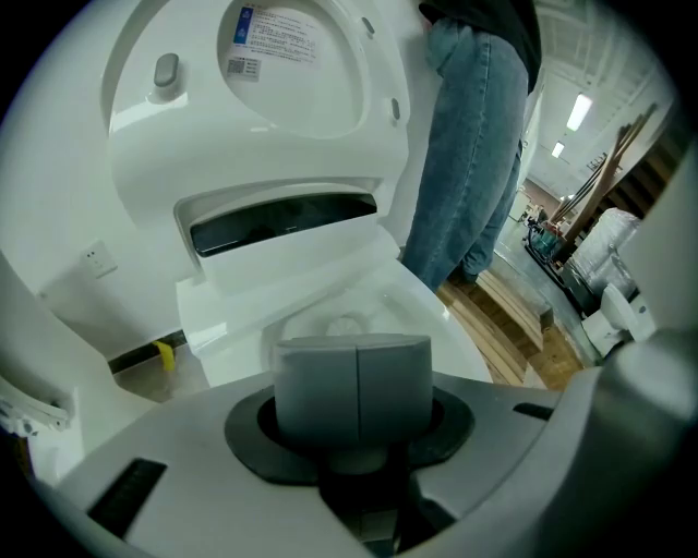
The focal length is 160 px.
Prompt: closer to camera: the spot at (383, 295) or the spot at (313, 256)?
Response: When the spot at (383, 295) and the spot at (313, 256) are compared by distance to the camera, the closer is the spot at (313, 256).

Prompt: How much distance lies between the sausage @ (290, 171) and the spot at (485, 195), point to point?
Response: I can't tell, because I don't see any sausage.

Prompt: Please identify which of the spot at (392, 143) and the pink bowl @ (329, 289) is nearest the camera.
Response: The camera can't see the pink bowl from here.

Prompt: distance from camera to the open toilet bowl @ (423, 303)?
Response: The range from the camera to the open toilet bowl @ (423, 303) is 30.3 cm.

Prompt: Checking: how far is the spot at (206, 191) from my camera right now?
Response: By my estimate, the spot at (206, 191) is 11.6 cm from the camera.

